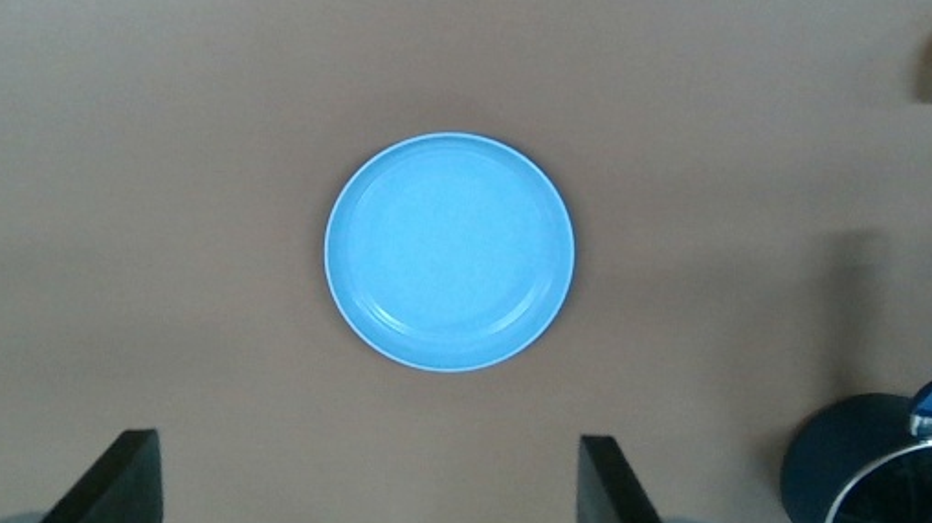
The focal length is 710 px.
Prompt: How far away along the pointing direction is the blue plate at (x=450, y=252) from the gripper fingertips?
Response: Roughly 41.1 cm.

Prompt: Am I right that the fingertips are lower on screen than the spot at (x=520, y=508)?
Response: No.

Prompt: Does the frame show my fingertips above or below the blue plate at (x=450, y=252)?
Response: Below.

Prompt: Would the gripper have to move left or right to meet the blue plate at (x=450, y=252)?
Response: Right.

